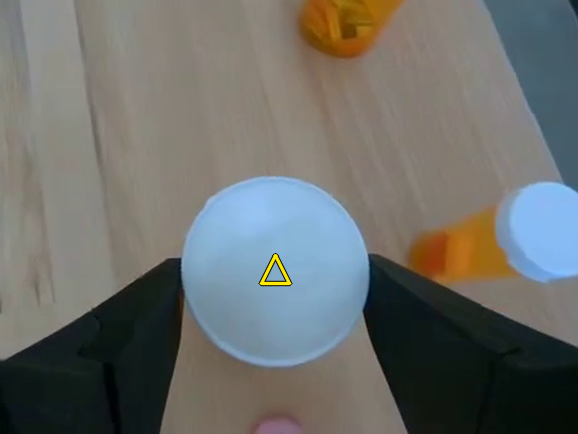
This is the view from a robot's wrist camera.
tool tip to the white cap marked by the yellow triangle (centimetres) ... 1
